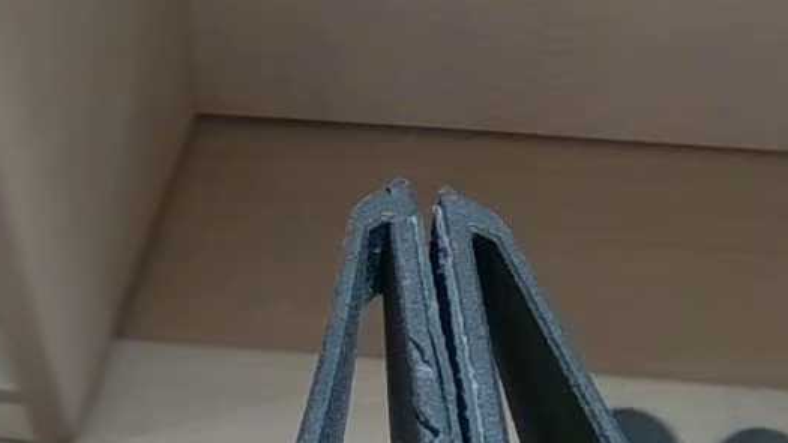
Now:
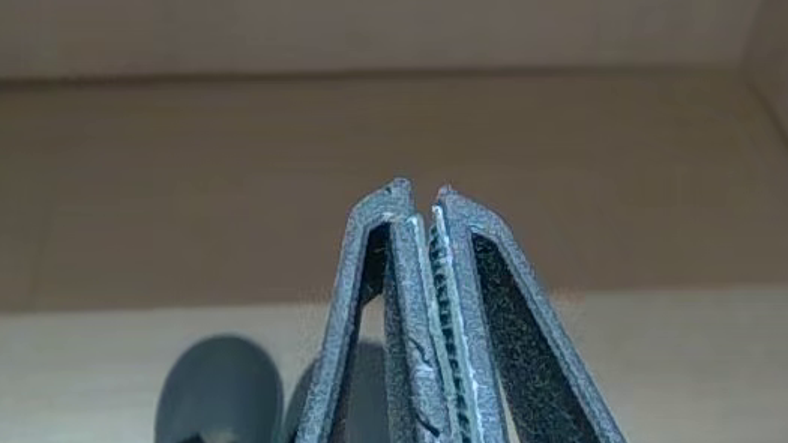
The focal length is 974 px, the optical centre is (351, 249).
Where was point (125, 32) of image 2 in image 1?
[486, 88]
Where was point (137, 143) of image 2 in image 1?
[496, 200]
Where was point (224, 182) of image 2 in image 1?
[590, 248]
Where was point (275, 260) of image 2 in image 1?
[656, 334]
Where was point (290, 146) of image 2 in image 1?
[652, 217]
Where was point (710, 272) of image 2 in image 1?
out of view
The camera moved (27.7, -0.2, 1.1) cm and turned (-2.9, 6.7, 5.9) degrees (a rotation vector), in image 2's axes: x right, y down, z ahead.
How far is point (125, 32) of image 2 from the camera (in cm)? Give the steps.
Same point in image 1: (486, 88)
Lens distortion: small
Without the rotation = (486, 88) rotated by (2.9, -6.7, -5.9) degrees = (352, 31)
Disparity in x = 352 - 125 = 227 px
Pixels from centre = 352 - 351 = 1 px
Depth = (focal length * move right - pixels from centre * move ahead) / disparity = (974 * 27.7 - 1 * 1.1) / 227 = (26979.8 - 1.1) / 227 = 26978.7 / 227 = 118.8 cm
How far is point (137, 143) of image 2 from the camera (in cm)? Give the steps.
Same point in image 1: (496, 200)
Lens distortion: small
Without the rotation = (496, 200) rotated by (2.9, -6.7, -5.9) degrees = (373, 142)
Disparity in x = 373 - 137 = 236 px
Pixels from centre = 373 - 351 = 22 px
Depth = (focal length * move right - pixels from centre * move ahead) / disparity = (974 * 27.7 - 22 * 1.1) / 236 = (26979.8 - 24.2) / 236 = 26955.6 / 236 = 114.2 cm
